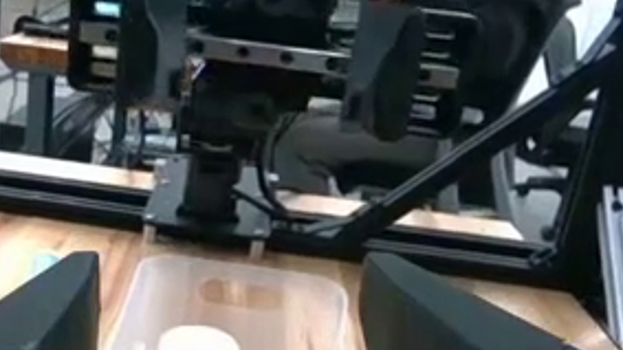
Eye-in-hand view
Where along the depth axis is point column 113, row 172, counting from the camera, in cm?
86.1 cm.
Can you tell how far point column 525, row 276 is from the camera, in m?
0.775 m.
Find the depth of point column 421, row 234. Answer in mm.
810 mm.
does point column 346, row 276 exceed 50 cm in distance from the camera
Yes.
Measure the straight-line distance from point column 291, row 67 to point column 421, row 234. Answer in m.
0.474 m.
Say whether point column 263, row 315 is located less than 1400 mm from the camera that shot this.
Yes.
